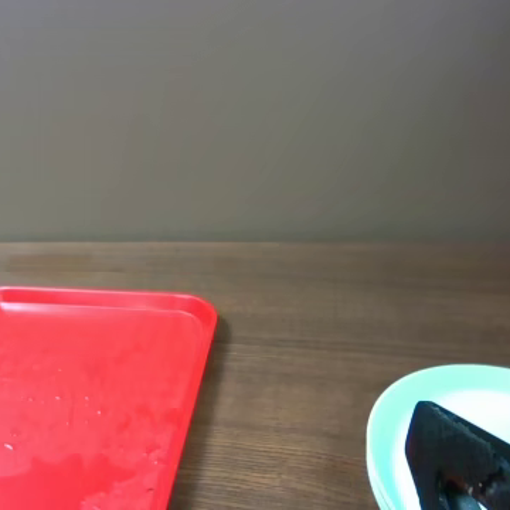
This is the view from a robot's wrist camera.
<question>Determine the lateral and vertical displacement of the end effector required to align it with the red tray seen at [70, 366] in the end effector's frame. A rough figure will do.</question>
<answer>11 cm left / 19 cm down</answer>
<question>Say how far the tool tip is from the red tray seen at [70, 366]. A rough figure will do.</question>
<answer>Roughly 34 cm</answer>
